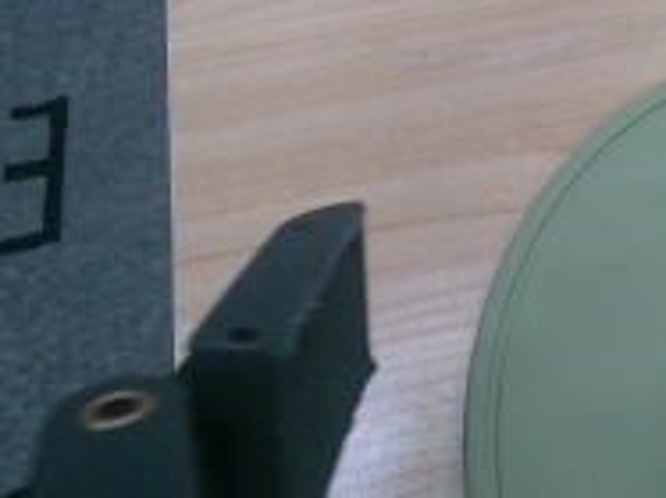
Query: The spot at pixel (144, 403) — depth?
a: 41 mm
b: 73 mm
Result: b: 73 mm
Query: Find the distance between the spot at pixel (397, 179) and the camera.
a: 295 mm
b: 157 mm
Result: b: 157 mm
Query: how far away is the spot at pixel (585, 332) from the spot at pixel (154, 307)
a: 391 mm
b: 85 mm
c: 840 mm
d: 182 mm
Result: c: 840 mm
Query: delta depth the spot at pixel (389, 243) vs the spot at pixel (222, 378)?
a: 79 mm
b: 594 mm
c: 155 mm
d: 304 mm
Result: a: 79 mm
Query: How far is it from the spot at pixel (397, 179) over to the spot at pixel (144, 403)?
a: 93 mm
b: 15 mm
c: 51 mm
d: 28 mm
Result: a: 93 mm
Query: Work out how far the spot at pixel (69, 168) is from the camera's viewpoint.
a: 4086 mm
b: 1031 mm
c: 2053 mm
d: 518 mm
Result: b: 1031 mm
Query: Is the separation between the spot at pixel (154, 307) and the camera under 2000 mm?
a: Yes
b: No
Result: a: Yes
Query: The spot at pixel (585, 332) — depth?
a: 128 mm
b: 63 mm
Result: a: 128 mm
